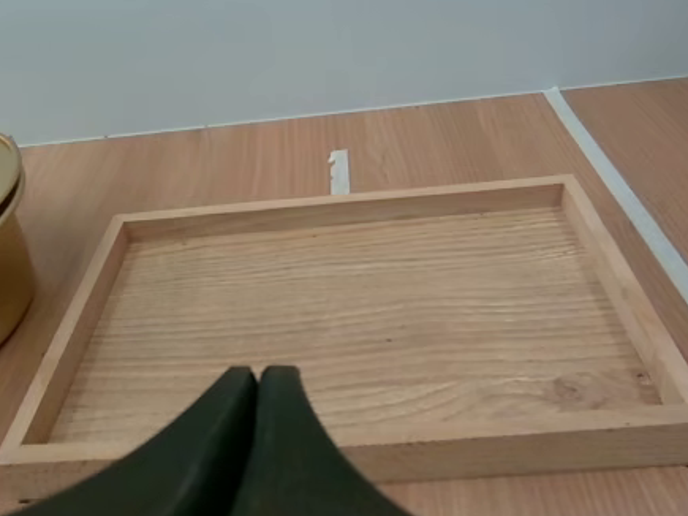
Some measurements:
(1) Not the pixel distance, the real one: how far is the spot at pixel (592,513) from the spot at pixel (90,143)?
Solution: 0.428 m
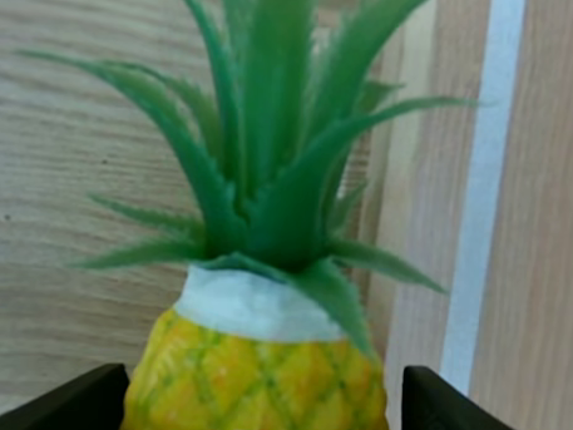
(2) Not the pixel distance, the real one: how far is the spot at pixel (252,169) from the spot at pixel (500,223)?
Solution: 0.108 m
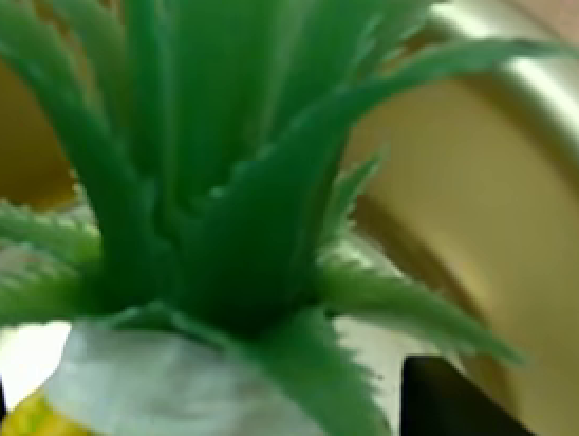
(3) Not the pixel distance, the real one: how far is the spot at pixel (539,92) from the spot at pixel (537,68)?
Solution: 0.003 m
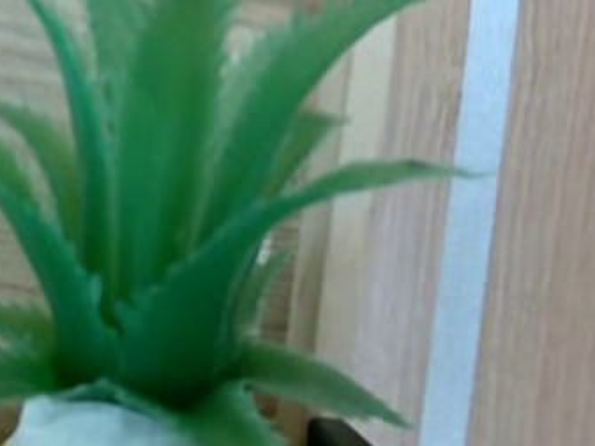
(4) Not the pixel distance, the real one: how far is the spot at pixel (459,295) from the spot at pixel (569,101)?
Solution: 0.053 m
